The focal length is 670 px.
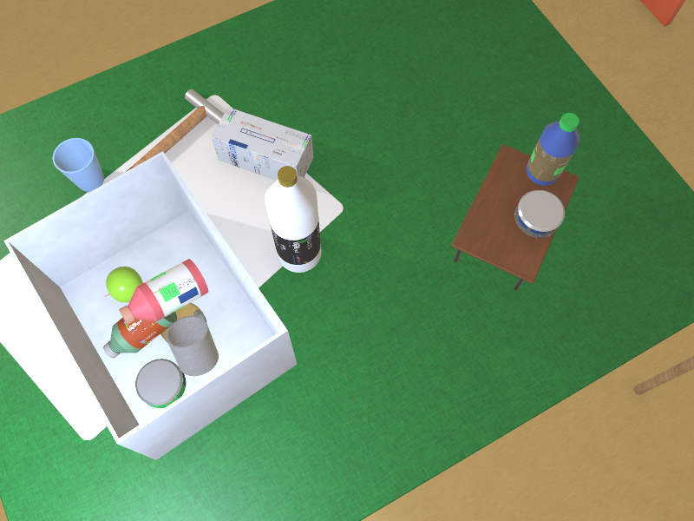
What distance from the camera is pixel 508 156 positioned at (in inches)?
51.21

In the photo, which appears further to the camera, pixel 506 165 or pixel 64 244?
pixel 506 165

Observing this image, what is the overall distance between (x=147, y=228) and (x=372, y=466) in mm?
634

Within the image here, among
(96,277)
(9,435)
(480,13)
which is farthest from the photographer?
(480,13)

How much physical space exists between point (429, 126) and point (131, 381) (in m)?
0.807

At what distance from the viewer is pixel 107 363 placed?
4.094ft

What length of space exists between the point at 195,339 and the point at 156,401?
127 mm

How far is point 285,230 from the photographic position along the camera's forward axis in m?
1.144

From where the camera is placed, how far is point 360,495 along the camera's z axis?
116.3cm

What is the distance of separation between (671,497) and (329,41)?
5.114 feet

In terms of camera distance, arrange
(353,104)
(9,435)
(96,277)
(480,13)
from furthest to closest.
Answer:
(480,13), (353,104), (96,277), (9,435)

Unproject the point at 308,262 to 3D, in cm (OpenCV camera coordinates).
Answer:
(-7.5, 0.4, 128.9)

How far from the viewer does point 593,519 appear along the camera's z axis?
6.122 feet

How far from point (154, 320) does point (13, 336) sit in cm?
33.8

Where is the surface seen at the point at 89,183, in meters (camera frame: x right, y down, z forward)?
(-0.523, -0.156, 1.357)

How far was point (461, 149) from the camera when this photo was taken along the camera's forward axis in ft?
4.701

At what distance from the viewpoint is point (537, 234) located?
1220 millimetres

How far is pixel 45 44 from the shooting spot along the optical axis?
249.5 cm

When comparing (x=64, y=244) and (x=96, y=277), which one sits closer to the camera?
(x=64, y=244)

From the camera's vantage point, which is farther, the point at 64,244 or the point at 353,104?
the point at 353,104

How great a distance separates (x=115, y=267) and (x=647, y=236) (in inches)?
42.16

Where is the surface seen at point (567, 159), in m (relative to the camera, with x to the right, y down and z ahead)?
(0.396, -0.181, 1.197)

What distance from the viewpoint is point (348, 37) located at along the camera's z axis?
154.8 centimetres
